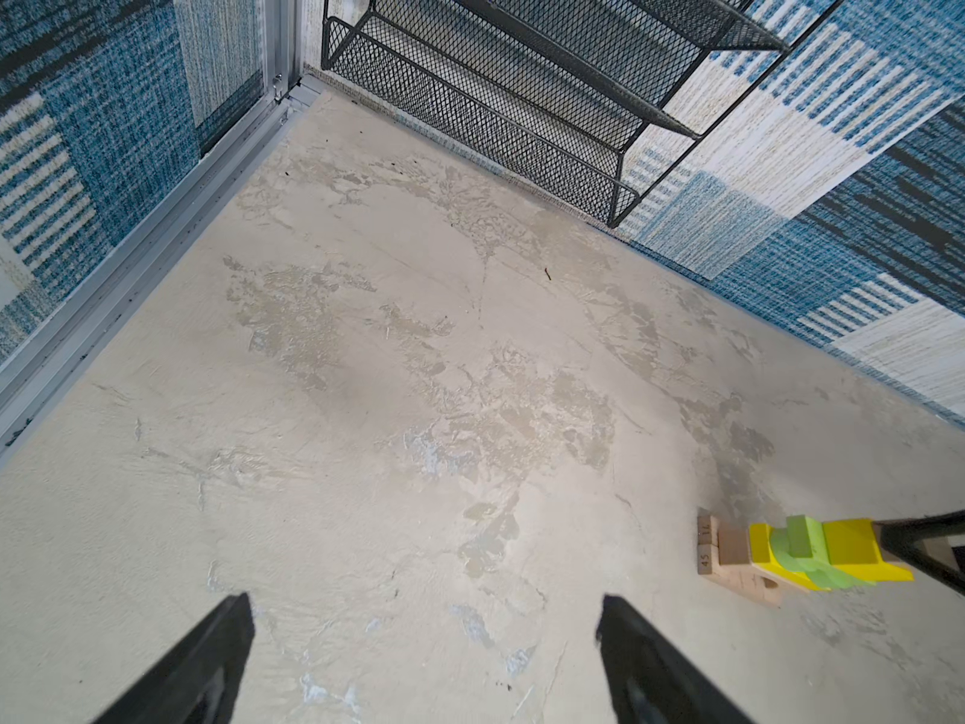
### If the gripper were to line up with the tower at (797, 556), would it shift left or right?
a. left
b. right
b

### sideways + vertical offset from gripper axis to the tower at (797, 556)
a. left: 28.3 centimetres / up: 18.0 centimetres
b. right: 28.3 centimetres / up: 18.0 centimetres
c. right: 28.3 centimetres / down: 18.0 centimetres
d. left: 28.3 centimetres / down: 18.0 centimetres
c

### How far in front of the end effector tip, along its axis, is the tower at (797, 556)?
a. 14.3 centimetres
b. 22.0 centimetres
a

